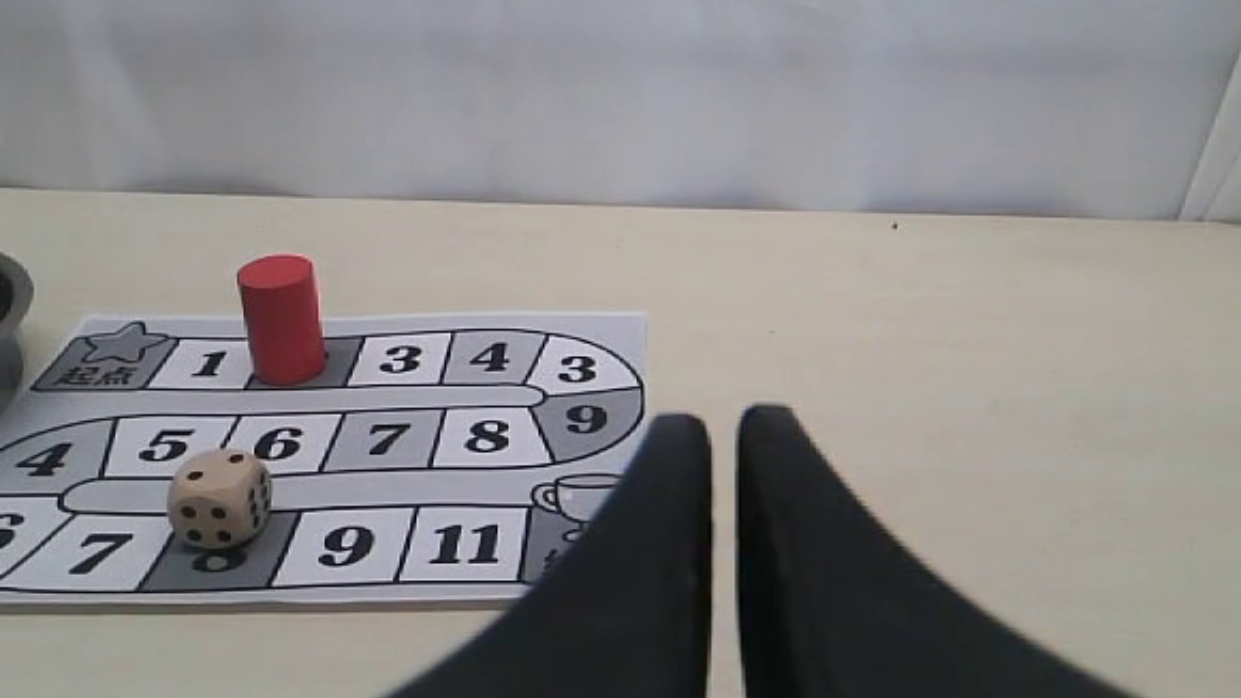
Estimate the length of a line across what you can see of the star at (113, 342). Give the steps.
True span ≈ 3.7 cm
Endpoints: (85, 341), (157, 344)
Apparent span = √((157 - 85)² + (344 - 341)²) = 72 px
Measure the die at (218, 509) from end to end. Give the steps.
True span ≈ 3.7 cm
Endpoints: (218, 449), (218, 547)
Apparent span = 547 - 449 = 98 px
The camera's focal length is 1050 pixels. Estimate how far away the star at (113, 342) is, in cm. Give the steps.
Distance = focal length · true span / apparent span = 1050 · 3.7 / 72 = 54.0 cm
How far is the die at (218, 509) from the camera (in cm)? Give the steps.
Distance = focal length · true span / apparent span = 1050 · 3.7 / 98 = 39.6 cm
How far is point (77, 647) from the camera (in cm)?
36.6
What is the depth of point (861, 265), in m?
0.647
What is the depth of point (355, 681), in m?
0.357
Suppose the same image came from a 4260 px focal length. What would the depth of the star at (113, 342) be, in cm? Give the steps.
Distance = focal length · true span / apparent span = 4260 · 3.7 / 72 = 218.9 cm
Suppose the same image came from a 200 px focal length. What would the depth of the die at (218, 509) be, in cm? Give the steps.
Distance = focal length · true span / apparent span = 200 · 3.7 / 98 = 7.6 cm
